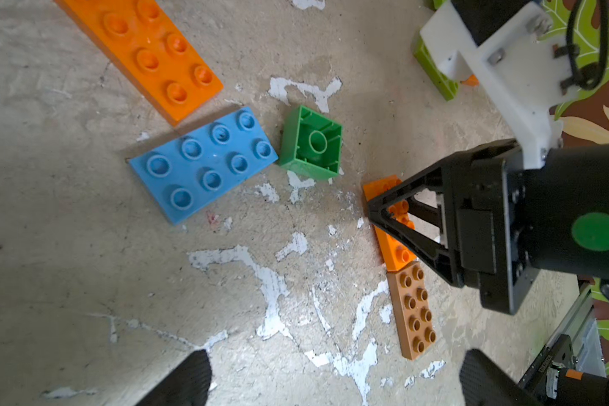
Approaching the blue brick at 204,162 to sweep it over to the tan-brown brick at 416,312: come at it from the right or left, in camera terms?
left
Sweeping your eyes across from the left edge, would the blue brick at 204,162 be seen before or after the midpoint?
before
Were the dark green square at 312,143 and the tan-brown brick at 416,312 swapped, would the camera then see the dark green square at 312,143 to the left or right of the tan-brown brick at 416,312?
right
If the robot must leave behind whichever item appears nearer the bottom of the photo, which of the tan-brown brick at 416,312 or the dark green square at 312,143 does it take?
the dark green square
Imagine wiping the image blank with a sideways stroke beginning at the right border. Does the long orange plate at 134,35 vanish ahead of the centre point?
no
